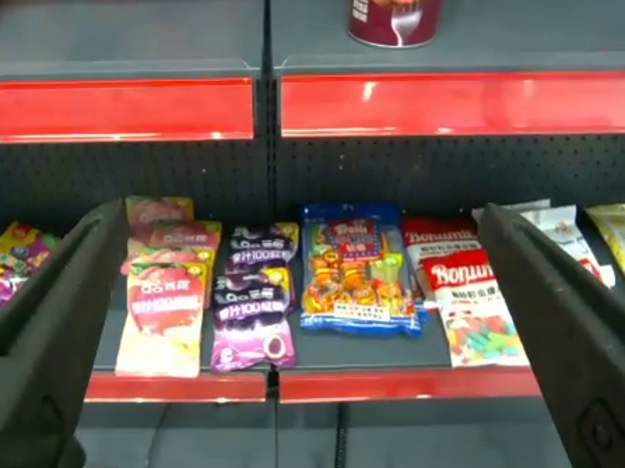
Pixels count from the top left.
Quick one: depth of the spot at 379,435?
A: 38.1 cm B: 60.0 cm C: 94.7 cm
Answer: C
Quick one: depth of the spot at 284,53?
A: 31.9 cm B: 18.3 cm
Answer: A
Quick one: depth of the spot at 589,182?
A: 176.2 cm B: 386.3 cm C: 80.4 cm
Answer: C
